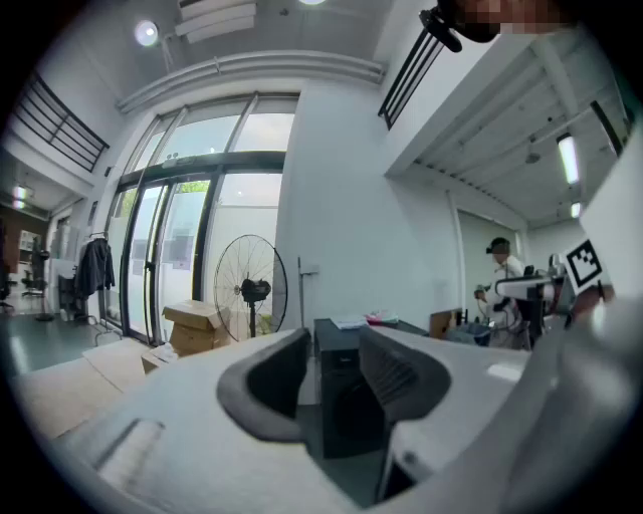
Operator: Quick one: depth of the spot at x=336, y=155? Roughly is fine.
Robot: About 1.6 metres.
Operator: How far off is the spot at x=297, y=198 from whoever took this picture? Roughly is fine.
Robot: About 1.4 metres.
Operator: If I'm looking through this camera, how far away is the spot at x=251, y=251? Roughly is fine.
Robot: About 1.5 metres.
